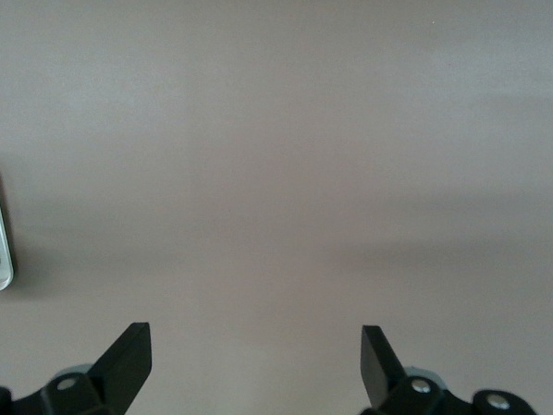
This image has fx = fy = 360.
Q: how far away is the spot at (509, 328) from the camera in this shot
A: 591 mm.
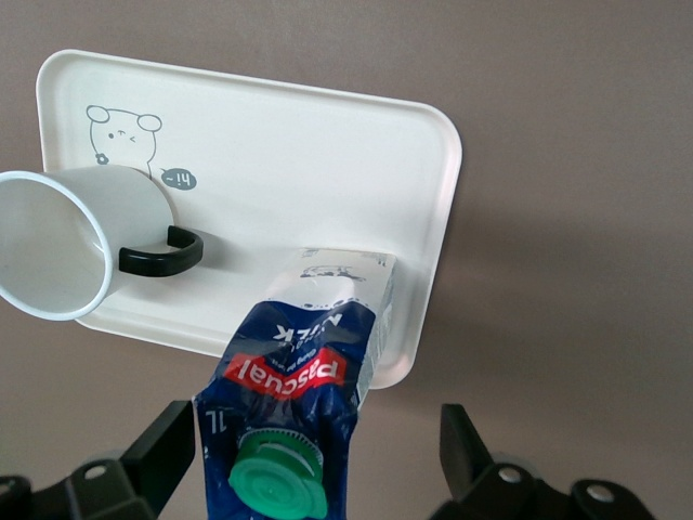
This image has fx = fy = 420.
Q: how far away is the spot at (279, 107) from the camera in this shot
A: 289 mm.
